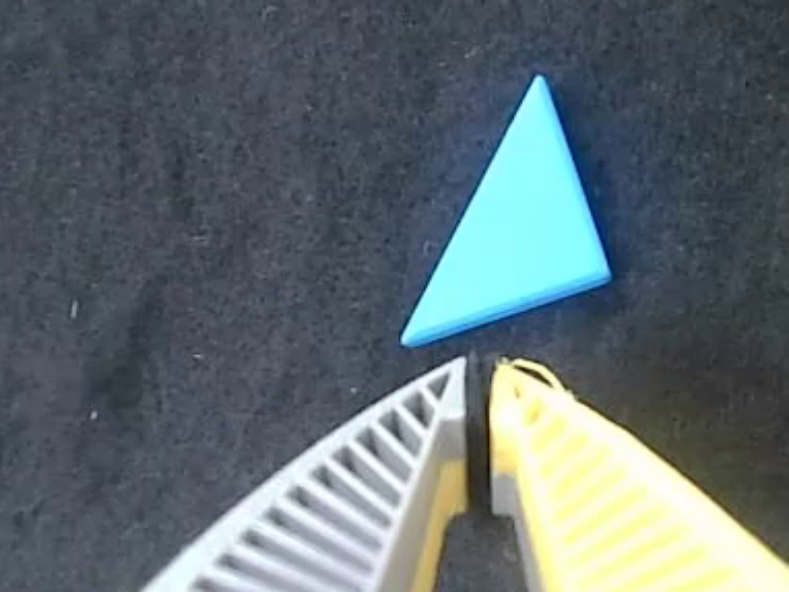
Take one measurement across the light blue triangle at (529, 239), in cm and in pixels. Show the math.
Real span ≈ 2.4 cm
Endpoints: (467, 207), (608, 280)
Span in the image = √((608 − 467)² + (280 − 207)²) = 159 px
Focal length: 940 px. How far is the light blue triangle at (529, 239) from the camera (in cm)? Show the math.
Distance = focal length × real span ÷ span in the image = 940 × 2.4 ÷ 159 = 14.2 cm
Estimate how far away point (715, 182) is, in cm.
14.5
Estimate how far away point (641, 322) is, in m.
0.14
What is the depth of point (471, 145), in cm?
15.3
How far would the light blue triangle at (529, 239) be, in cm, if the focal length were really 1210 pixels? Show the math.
Distance = focal length × real span ÷ span in the image = 1210 × 2.4 ÷ 159 = 18.3 cm
